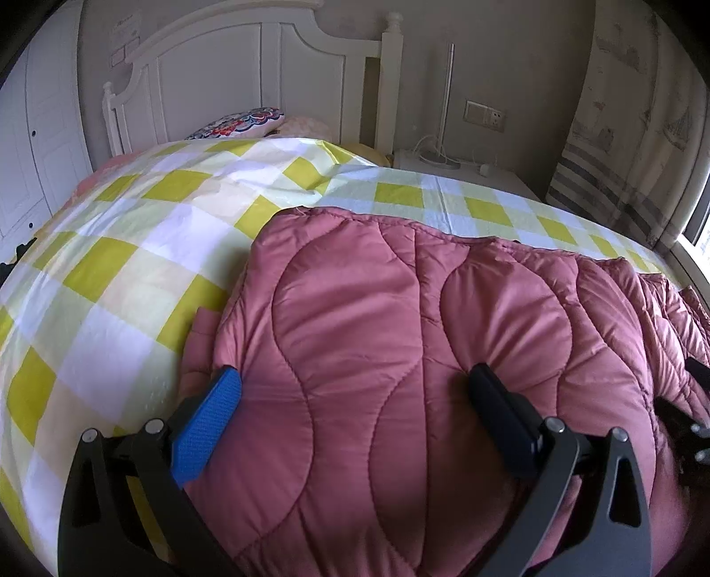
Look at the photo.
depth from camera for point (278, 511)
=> 75 mm
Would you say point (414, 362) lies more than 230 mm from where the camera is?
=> no
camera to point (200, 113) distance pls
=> 890 mm
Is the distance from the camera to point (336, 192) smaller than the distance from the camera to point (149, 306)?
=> no
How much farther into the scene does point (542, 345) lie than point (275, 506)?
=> 41 mm
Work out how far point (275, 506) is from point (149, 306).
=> 139 mm
